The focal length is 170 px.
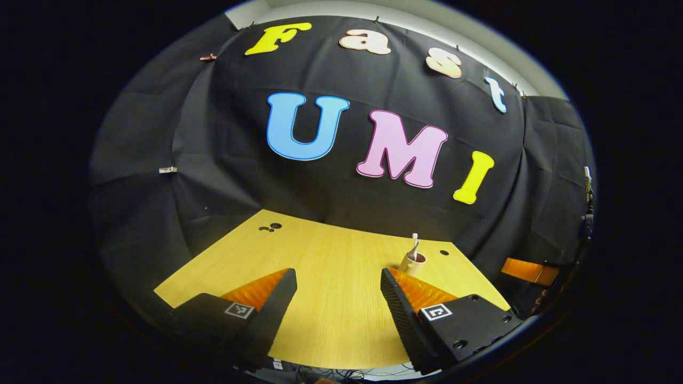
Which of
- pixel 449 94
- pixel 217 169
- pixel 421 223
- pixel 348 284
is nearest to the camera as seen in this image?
pixel 348 284

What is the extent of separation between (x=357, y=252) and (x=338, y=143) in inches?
19.38

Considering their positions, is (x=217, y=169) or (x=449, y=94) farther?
(x=217, y=169)

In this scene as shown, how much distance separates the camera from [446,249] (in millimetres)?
759

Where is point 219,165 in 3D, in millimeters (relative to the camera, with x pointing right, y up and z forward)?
(-581, 169, 650)

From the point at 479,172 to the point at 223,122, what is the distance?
1.27 metres

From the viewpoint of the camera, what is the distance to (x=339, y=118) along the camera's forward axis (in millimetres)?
604

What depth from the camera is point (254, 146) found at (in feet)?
2.13

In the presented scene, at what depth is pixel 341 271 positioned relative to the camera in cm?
50.7

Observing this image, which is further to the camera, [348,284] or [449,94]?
[449,94]

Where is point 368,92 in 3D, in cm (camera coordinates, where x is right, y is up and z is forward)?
(10.7, 46.8, 55.3)

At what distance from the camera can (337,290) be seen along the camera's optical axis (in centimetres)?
41.2

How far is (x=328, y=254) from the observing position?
1.926 feet

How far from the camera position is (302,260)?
517 millimetres

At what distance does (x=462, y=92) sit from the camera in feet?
1.62

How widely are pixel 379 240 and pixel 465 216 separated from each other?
1.662 feet

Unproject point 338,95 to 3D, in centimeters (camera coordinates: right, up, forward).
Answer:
(-1.3, 45.3, 56.2)

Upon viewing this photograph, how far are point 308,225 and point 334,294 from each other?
42.5cm

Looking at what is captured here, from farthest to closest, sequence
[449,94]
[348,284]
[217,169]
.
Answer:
[217,169] → [449,94] → [348,284]

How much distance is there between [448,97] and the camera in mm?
523

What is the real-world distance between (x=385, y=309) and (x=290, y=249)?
384mm

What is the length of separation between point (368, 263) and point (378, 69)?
0.88 meters

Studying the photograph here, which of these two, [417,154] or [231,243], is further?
[417,154]
